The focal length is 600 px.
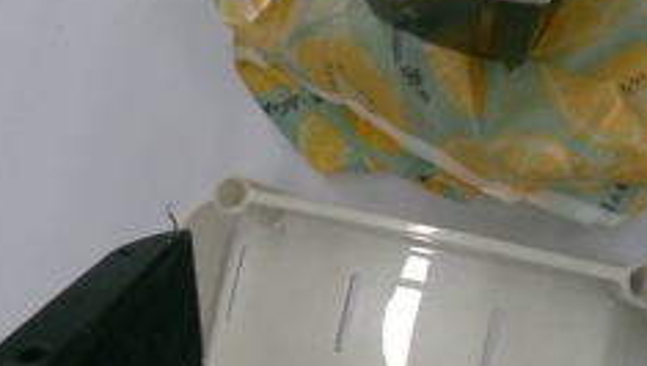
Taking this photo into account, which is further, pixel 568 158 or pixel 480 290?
pixel 480 290

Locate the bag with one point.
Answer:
(631, 100)

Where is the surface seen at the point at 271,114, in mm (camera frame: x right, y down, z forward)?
(-22, -29, 266)

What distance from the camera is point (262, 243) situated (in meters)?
0.281

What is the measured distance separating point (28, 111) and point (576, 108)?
0.287 meters

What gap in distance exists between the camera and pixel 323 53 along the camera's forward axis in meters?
0.202

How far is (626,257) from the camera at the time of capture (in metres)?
0.228

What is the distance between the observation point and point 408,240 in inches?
10.12

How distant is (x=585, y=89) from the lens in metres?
0.170

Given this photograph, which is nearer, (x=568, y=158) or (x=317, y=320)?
(x=568, y=158)

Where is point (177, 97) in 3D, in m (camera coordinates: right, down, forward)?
(-0.071, -0.042, 0.309)

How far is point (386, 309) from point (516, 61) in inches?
5.04

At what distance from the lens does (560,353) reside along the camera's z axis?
229 mm

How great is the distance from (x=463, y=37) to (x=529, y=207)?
10.8cm

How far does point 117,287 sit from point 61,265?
26.6 cm

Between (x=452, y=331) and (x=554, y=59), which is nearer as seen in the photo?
(x=554, y=59)

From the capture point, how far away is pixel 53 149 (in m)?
0.331

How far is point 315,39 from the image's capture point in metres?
0.201
